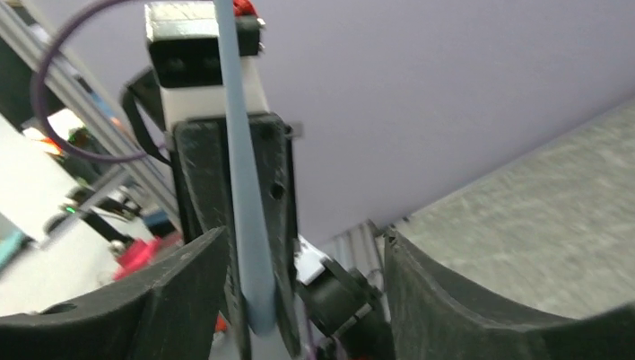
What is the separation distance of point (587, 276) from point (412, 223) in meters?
0.316

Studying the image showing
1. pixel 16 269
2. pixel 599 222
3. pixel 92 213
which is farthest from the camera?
pixel 16 269

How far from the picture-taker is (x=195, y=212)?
0.696ft

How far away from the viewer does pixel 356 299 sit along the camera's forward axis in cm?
48.9

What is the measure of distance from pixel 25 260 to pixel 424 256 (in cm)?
318.8

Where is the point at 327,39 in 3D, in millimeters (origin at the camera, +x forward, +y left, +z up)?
(670, -17, 239)

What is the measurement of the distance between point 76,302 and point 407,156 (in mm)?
728

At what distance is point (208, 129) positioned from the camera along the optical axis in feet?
0.678

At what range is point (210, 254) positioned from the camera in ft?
0.408

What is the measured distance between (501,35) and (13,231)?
3.553 metres

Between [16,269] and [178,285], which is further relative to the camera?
[16,269]

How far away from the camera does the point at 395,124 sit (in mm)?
739

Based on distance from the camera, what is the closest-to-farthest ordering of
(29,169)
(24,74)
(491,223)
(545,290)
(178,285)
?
(178,285) < (545,290) < (491,223) < (24,74) < (29,169)

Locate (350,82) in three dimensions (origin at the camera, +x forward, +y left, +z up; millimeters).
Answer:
(702, -58, 175)

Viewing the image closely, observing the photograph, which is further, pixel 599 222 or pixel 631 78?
pixel 631 78

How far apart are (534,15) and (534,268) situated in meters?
0.433

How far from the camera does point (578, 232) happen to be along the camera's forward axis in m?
0.525

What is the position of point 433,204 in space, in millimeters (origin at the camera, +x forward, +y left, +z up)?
(762, -228, -48)

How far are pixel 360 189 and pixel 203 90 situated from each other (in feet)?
1.961

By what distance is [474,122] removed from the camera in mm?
742

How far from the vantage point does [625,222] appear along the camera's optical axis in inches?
19.67

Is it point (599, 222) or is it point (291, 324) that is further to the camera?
point (599, 222)

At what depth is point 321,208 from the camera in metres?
0.812
